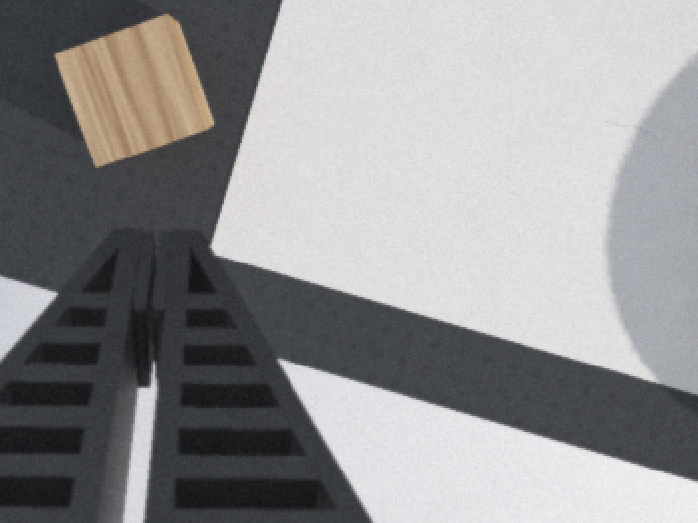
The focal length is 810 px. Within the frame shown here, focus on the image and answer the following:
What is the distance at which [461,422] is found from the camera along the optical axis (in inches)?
45.41

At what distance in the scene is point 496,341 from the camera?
28.2 cm

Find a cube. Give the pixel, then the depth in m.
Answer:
(135, 90), 0.220 m

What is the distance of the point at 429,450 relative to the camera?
1.158 metres

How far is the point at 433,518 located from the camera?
118.0 cm

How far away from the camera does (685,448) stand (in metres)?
0.296
